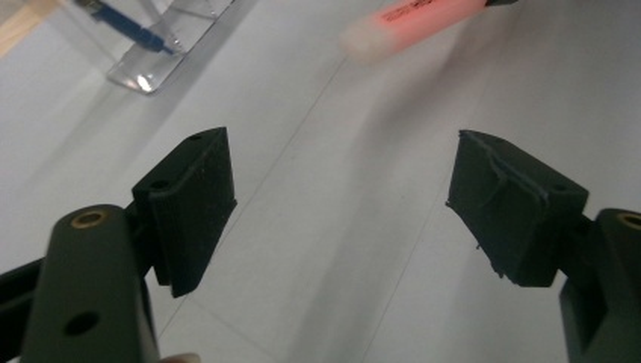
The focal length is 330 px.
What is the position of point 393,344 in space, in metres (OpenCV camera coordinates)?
(0.032, 0.070, 0.139)

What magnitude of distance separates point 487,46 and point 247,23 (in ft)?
0.576

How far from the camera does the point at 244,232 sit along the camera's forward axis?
0.574ft

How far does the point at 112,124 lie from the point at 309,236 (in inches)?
6.59

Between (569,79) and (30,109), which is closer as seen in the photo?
(569,79)

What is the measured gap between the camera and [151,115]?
227 mm

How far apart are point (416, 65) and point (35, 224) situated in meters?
0.258

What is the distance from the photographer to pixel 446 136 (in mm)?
182

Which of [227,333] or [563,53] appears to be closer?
[227,333]

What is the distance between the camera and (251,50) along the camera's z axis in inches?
9.49

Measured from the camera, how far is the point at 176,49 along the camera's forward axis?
9.28 inches

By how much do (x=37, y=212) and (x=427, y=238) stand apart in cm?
23.5

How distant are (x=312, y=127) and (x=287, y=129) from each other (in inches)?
0.60

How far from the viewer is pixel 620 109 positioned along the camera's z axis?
172 mm

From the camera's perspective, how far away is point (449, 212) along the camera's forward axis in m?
0.162

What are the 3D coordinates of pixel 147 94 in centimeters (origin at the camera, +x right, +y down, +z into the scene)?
(-12.2, -6.1, 23.1)

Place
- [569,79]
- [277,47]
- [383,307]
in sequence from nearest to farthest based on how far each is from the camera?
1. [383,307]
2. [569,79]
3. [277,47]

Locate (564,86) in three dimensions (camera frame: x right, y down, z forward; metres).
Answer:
(0.139, -0.053, 0.184)

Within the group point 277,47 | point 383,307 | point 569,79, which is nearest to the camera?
point 383,307

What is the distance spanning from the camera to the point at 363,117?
0.646 ft

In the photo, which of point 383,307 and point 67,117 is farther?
point 67,117

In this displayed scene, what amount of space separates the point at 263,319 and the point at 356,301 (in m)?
0.044

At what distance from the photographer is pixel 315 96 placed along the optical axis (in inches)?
8.30
